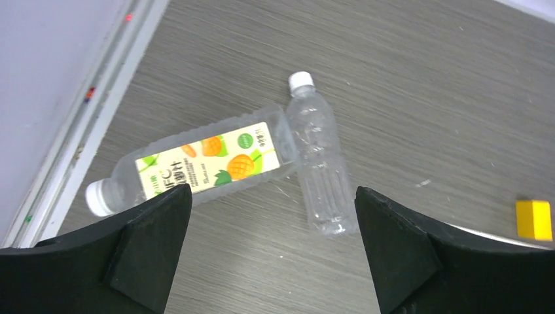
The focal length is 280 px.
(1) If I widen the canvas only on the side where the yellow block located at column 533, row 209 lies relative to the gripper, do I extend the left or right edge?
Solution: Right.
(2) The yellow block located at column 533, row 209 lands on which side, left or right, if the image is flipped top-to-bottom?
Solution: Right.
